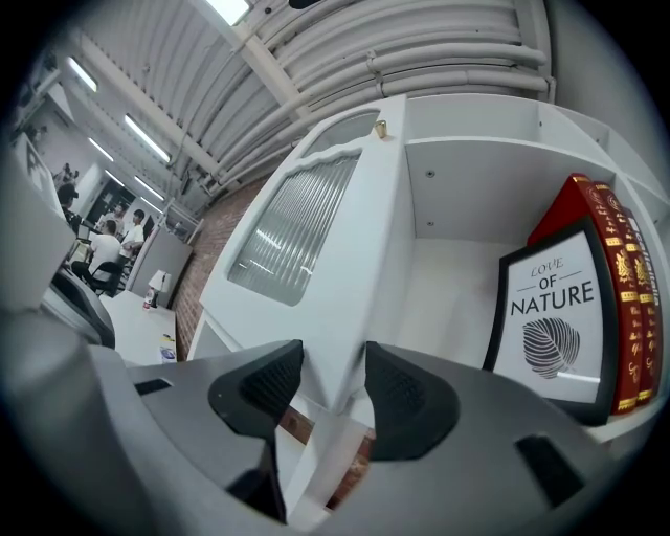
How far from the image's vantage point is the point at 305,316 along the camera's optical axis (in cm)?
11.9

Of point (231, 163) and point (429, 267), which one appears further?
point (231, 163)

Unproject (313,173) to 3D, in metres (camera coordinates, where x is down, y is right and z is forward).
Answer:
(-0.168, -0.039, 0.262)

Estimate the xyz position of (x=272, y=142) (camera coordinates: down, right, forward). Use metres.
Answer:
(-1.085, -0.550, 1.138)

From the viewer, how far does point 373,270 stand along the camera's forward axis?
12.4cm

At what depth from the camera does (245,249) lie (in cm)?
24.7

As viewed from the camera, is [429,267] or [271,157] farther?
[271,157]

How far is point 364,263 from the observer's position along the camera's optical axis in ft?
0.407

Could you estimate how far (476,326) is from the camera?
0.220m

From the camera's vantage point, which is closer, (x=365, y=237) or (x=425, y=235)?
(x=365, y=237)

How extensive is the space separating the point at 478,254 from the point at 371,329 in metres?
0.323

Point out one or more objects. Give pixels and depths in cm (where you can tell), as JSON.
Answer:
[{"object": "door", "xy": [314, 241]}, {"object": "knob", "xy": [379, 129], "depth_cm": 18.4}]

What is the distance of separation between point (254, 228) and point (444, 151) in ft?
1.083

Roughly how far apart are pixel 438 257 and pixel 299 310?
0.327 m

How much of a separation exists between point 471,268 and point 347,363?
1.065 feet

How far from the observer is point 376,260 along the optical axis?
0.415 ft

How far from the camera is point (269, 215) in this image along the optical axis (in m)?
0.262

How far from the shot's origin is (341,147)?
238 millimetres
